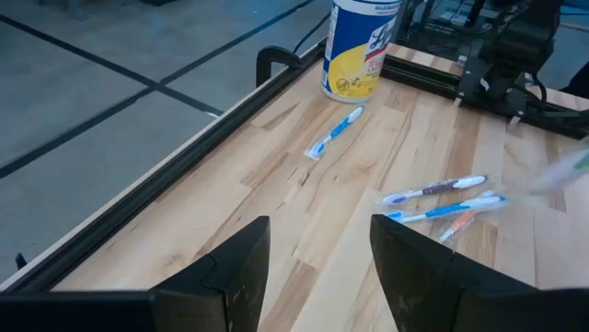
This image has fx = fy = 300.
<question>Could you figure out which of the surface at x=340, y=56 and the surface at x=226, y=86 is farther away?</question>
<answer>The farther one is the surface at x=226, y=86.</answer>
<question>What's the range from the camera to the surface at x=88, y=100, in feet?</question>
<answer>Its depth is about 6.3 feet.</answer>
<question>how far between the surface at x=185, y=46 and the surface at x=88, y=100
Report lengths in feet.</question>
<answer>Just about 3.1 feet.</answer>
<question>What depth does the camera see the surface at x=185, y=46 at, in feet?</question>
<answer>Around 8.3 feet.</answer>
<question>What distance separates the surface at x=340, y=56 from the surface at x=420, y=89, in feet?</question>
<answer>They're about 0.7 feet apart.</answer>
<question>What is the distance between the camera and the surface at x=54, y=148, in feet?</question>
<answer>5.3 feet from the camera.</answer>
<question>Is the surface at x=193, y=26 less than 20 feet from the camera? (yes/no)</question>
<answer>Yes</answer>
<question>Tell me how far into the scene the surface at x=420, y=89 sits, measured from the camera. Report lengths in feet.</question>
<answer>That's 2.0 feet.</answer>
